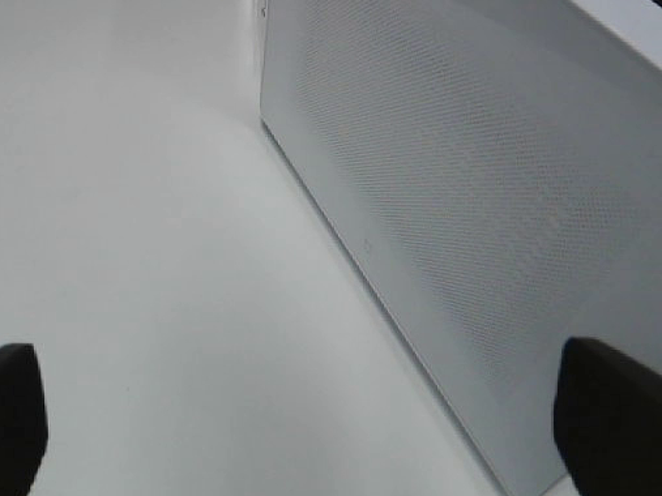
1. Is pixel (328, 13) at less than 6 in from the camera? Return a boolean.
false
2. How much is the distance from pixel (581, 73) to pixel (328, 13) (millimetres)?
188 mm
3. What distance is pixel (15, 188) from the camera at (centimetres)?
45.6 cm
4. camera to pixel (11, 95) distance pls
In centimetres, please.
51.6 cm
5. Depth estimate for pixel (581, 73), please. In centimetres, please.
23.0 cm
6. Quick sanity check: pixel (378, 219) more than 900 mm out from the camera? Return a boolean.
false
